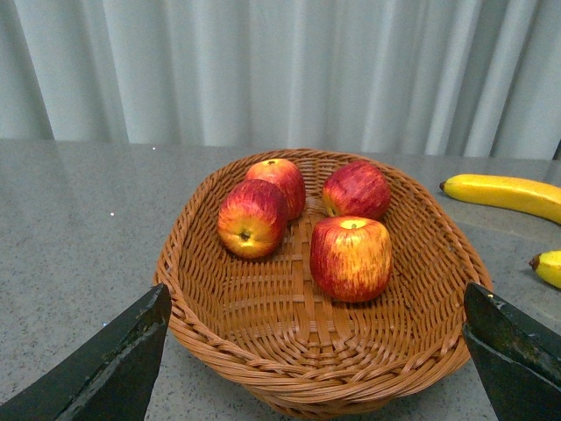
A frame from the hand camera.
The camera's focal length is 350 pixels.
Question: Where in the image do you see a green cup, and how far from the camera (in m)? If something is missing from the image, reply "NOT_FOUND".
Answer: NOT_FOUND

Question: What's the sideways correction so the jaws line up with the yellow-streaked apple seen at (351, 259)? If something is missing from the image, reply "NOT_FOUND".
Answer: 0.044 meters right

